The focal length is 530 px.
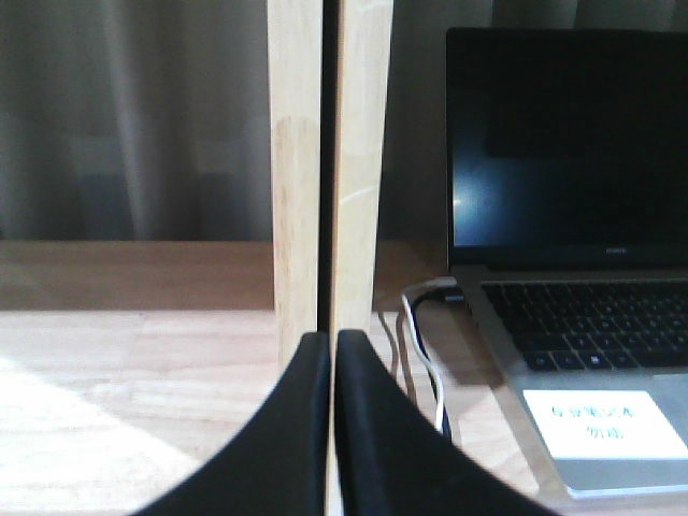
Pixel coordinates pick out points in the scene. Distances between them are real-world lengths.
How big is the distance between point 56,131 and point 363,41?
47.5 centimetres

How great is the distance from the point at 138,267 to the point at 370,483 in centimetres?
44.7

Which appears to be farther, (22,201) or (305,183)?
(22,201)

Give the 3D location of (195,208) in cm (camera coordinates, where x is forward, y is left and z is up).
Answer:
(57.7, 14.6, 2.8)

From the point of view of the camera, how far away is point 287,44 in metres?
0.17

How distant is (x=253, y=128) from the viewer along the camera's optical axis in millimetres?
553

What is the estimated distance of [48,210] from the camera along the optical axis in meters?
0.57

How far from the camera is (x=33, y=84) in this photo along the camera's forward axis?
1.729 feet

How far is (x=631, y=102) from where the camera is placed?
0.47 metres

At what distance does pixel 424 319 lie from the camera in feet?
1.37

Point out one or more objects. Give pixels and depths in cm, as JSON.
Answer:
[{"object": "laptop", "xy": [570, 215], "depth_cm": 47.6}]

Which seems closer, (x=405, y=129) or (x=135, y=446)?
(x=135, y=446)

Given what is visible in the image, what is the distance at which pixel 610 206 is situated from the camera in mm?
479

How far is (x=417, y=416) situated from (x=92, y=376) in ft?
1.03

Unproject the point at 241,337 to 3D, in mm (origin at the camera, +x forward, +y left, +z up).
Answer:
(390, 65, -76)

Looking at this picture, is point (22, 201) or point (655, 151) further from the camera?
point (22, 201)

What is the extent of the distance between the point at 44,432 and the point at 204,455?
0.299 ft

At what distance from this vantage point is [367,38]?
0.550ft
